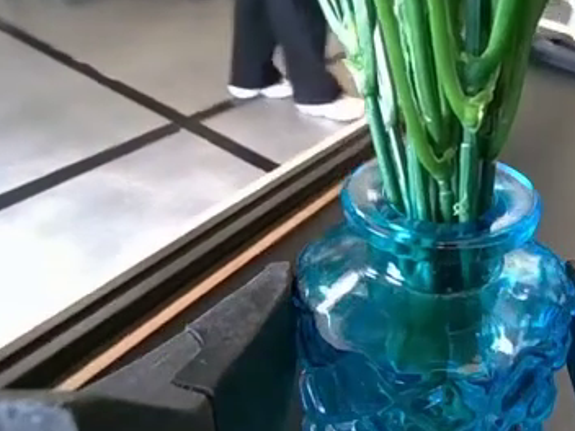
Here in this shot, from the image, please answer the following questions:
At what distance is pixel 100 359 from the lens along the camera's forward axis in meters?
0.264

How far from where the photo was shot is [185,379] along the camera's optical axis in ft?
0.212

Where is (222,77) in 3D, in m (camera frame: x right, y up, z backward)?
(-0.293, 0.650, -2.563)

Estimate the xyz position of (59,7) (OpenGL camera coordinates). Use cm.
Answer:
(-123.4, 115.0, -312.7)

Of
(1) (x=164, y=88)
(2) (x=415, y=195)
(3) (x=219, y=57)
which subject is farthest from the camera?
(3) (x=219, y=57)

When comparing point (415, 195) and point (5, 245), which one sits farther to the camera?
point (5, 245)

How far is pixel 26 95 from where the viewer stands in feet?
7.684

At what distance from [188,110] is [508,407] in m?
2.292

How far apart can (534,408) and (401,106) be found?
0.059 m

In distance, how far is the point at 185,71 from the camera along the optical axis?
258.9cm

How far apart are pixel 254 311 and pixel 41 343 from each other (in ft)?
0.680

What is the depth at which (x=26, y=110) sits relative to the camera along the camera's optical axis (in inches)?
88.34

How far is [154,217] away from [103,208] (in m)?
0.168

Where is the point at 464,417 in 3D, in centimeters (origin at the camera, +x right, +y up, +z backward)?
(2.9, -3.3, -8.5)

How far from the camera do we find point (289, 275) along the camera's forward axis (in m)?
0.101

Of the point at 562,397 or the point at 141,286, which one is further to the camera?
the point at 141,286

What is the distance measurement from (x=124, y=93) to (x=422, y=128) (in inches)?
97.27

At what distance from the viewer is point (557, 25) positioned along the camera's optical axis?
0.669 metres

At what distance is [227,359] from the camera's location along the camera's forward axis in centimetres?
7.1

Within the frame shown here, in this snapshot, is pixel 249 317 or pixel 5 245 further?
pixel 5 245

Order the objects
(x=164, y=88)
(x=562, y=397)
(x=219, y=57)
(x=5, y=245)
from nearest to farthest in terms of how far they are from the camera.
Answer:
(x=562, y=397) → (x=5, y=245) → (x=164, y=88) → (x=219, y=57)

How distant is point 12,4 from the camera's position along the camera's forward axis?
311.3cm
